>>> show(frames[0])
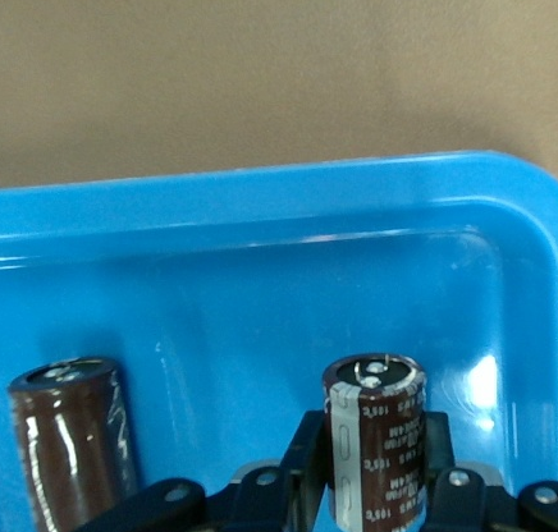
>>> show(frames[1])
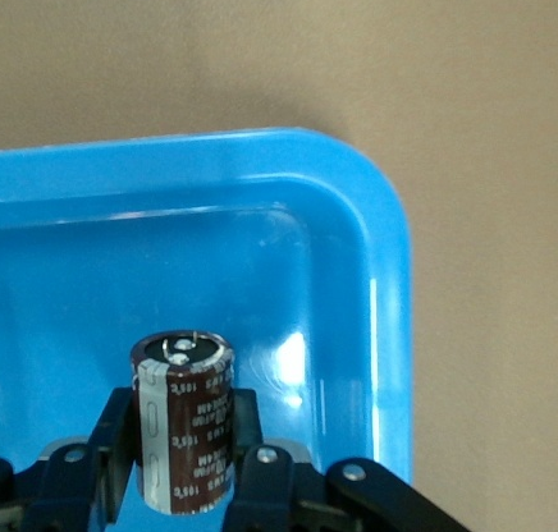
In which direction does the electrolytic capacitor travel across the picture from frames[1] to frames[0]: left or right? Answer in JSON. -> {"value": "right"}
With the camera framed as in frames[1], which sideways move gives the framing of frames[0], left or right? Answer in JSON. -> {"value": "left"}
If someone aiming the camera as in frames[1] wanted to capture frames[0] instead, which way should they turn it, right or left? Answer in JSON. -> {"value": "left"}
